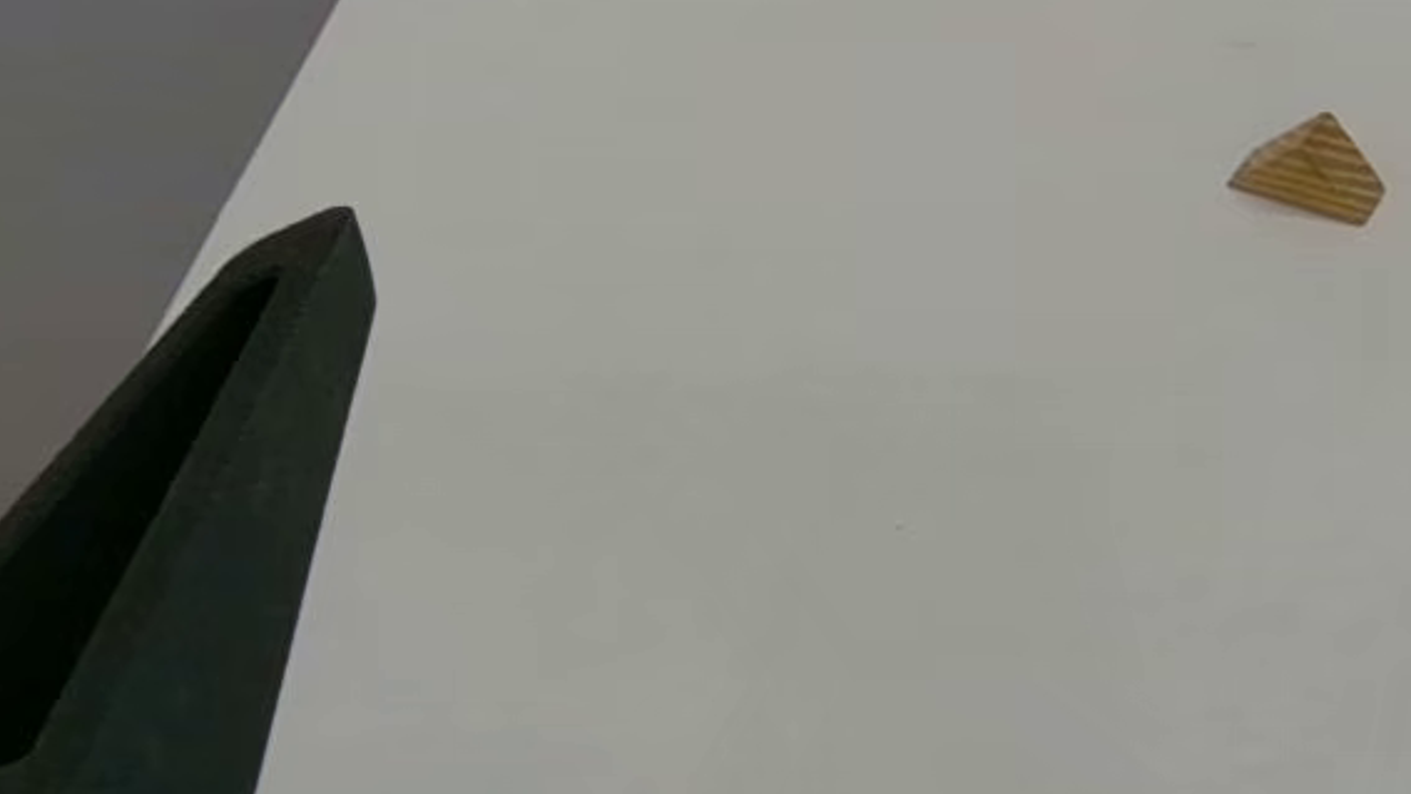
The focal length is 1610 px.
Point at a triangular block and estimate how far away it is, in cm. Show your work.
Location: (1315, 172)
Opposite edges: (1259, 144), (1381, 180)
Apparent span = √((1381 - 1259)² + (180 - 144)²) = 127 px
Physical span ≈ 4.2 cm
Depth = focal length · physical span / apparent span = 1610 · 4.2 / 127 = 53.2 cm
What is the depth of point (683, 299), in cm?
50.6
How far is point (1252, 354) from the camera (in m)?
0.481
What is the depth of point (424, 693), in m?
0.395
